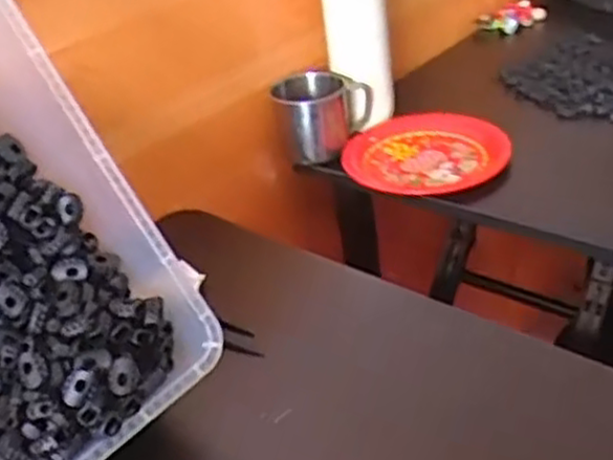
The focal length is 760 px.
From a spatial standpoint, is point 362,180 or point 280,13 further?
point 280,13

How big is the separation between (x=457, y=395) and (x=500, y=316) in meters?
0.294

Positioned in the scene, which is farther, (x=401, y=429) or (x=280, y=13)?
(x=280, y=13)

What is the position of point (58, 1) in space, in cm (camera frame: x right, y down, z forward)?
(-21.7, -20.0, 66.9)

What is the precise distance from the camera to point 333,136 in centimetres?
81.9

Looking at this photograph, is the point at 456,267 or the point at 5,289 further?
the point at 456,267

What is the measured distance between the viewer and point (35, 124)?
510 mm

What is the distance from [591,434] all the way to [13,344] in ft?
1.247

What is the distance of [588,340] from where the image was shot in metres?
0.816

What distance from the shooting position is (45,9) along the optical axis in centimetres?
67.3

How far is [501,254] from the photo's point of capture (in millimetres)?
867

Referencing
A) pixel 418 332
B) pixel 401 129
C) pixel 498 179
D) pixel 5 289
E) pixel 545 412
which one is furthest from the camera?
pixel 401 129

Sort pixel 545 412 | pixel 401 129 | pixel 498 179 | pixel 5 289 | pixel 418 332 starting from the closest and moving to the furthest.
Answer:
pixel 5 289 < pixel 545 412 < pixel 418 332 < pixel 498 179 < pixel 401 129

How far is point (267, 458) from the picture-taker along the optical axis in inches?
24.22

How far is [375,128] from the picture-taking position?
860mm

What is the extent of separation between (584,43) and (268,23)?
0.430 m

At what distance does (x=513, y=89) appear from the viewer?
93.1 centimetres

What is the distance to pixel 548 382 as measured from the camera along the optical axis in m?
0.537

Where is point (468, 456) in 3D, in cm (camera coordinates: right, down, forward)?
(12.0, 16.8, 56.7)

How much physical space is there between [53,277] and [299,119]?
0.370m

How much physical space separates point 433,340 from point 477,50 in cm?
59.9

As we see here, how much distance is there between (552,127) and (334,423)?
457 mm

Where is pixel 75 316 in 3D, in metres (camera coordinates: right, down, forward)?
(-0.143, 0.054, 0.477)
